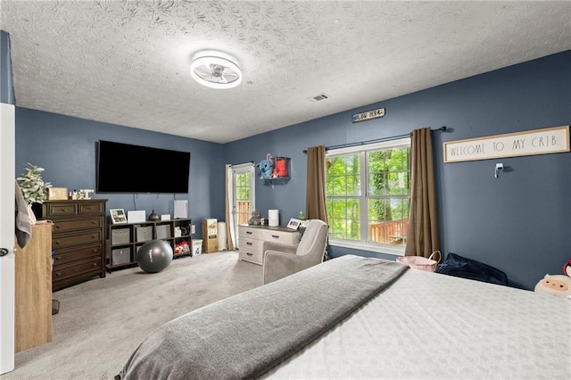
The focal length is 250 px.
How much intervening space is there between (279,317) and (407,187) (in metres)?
2.82

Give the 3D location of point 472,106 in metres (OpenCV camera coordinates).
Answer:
(2.11, -0.94, 2.78)

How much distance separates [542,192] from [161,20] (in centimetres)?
370

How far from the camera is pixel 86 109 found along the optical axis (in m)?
3.63

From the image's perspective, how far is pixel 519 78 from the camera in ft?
8.25

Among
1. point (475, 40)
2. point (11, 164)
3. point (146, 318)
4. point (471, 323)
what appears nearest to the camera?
point (471, 323)

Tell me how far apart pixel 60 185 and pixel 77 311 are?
2.28m

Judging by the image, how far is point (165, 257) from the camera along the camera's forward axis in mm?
3971

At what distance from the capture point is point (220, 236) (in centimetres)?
562

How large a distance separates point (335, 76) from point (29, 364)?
3675 mm

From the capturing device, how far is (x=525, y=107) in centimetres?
248

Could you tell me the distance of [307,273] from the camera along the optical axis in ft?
5.95

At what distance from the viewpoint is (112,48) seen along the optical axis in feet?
7.04

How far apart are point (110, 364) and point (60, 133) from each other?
12.3 ft

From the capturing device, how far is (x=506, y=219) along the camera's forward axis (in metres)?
2.57

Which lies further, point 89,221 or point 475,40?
point 89,221

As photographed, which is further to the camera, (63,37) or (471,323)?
(63,37)

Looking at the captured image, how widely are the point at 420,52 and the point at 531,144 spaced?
1458 millimetres

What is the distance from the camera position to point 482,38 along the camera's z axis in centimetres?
209

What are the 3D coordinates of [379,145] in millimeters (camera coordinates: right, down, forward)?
(1351, -634, 3523)

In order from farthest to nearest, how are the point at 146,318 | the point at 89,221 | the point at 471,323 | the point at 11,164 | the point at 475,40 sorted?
the point at 89,221 > the point at 146,318 > the point at 475,40 > the point at 11,164 > the point at 471,323

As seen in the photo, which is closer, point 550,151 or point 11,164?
point 11,164

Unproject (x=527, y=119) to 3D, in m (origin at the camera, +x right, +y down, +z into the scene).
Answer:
(2.44, -0.70, 2.47)
